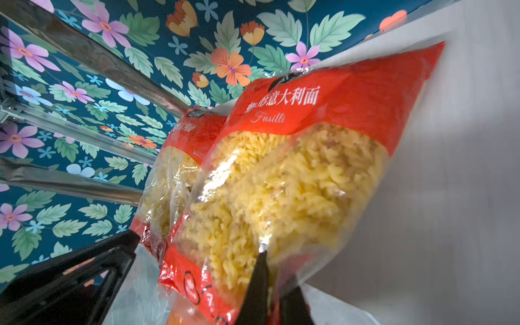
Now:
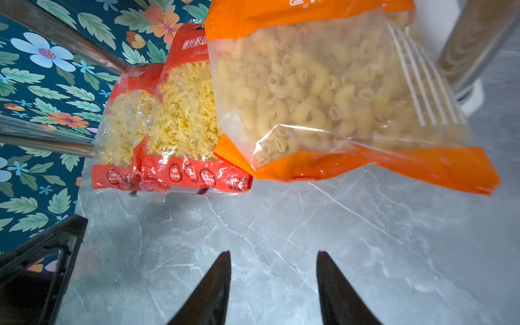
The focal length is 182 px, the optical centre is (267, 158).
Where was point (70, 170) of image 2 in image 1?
[137, 183]
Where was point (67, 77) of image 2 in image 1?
[143, 109]
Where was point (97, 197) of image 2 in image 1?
hidden
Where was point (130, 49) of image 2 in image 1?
[194, 88]
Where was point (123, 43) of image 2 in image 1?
[189, 82]
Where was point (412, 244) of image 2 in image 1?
out of view
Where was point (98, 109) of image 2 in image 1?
[165, 135]
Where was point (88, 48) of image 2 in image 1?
[154, 93]
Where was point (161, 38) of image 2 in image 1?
[223, 78]
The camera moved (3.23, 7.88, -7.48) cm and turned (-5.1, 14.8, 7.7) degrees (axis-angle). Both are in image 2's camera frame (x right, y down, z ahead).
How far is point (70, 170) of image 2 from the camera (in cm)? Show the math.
In image 1: (137, 183)
Lens distortion: small
With the camera's turn undone = (137, 183) rotated by (5.1, -14.8, -7.7) degrees = (56, 196)
Disparity in y = 196 - 170 = 26 px
Pixels from centre = 196 - 158 = 38 px
Depth = (focal length · move down - pixels from centre · move ahead) / disparity = (182 · 7.88 - 38 · (-7.48)) / 26 = (1434.16 - (-284.24)) / 26 = 1718.4 / 26 = 66.1 cm
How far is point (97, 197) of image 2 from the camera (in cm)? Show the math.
In image 1: hidden, so can't triangulate
Depth by eye ≈ 54.4 cm
